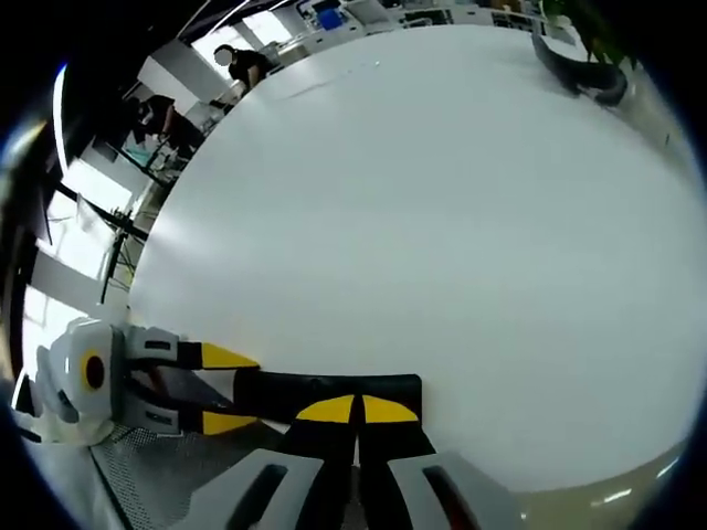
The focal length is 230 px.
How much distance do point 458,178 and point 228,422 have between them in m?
0.253

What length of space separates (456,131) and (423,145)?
4.1cm

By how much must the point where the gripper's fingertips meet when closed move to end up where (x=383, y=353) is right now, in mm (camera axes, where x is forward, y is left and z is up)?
(19, -7, 9)

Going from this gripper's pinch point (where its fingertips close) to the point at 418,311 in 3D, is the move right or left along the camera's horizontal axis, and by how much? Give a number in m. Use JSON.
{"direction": "right", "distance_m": 0.029}

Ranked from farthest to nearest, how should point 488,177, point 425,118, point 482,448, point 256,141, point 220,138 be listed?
point 220,138 > point 256,141 > point 425,118 > point 488,177 > point 482,448

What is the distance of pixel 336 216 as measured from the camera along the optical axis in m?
0.203

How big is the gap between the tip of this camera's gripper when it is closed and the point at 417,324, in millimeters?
44

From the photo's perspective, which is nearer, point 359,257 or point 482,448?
point 482,448

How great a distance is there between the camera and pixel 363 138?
0.754ft

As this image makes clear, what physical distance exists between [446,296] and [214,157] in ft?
2.080

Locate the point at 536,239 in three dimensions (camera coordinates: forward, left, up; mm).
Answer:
(126, -128, 31)

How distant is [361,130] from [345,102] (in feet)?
0.381

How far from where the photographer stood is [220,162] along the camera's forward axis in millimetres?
417

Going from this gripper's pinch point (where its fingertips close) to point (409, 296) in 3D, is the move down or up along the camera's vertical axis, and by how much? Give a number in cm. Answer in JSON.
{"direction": "up", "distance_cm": 4.7}

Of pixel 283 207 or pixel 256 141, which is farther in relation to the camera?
pixel 256 141

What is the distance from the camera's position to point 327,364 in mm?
159

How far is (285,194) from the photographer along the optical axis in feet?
0.813

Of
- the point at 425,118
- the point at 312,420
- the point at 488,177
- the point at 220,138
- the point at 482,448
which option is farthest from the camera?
the point at 220,138

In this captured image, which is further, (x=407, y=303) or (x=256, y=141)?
(x=256, y=141)

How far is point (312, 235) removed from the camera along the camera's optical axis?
207 millimetres

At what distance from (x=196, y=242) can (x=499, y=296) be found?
41.2 cm

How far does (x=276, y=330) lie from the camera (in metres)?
0.188

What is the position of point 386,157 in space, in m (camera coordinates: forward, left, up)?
(0.206, -0.030, 0.125)

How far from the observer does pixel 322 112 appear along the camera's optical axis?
300 mm

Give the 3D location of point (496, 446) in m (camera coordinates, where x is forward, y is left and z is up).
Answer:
(0.095, -0.085, -0.099)

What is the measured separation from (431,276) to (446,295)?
0.017 metres

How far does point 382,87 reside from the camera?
26.6 cm
